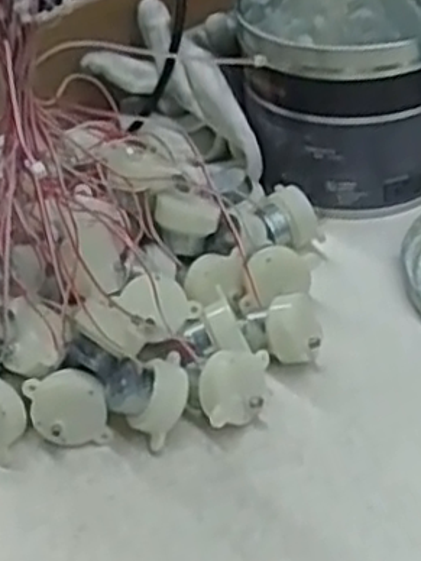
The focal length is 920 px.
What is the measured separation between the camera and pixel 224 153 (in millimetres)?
536

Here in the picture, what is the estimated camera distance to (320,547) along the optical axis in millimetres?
357

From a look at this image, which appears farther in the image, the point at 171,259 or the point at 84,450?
the point at 171,259

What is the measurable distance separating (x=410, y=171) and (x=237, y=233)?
107 millimetres

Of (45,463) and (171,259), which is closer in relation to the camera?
(45,463)

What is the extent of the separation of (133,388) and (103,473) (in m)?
0.039

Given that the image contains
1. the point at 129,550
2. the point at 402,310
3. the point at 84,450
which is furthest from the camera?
the point at 402,310

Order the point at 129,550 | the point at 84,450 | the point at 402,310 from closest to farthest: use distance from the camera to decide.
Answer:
the point at 129,550 → the point at 84,450 → the point at 402,310

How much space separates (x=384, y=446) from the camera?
39.5cm

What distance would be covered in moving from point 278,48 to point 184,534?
0.810 feet

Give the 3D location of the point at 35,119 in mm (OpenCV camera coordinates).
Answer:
(-75, -69, 407)

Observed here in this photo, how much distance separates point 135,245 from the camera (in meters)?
0.451

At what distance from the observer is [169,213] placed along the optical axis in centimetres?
45.8

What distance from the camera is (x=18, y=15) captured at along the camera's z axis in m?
0.371

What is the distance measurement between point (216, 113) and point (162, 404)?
18.6 cm

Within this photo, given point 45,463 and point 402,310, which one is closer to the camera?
point 45,463

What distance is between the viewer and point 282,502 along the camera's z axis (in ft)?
1.229

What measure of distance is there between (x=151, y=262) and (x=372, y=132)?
0.448 ft

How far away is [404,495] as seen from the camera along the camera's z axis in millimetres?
373

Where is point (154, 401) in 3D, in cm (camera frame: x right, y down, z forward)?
(-2.4, 5.3, 40.1)

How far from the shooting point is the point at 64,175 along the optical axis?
1.436ft

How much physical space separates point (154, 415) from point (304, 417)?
0.066m

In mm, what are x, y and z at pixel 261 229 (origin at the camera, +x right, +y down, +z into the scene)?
(26, -26, 474)
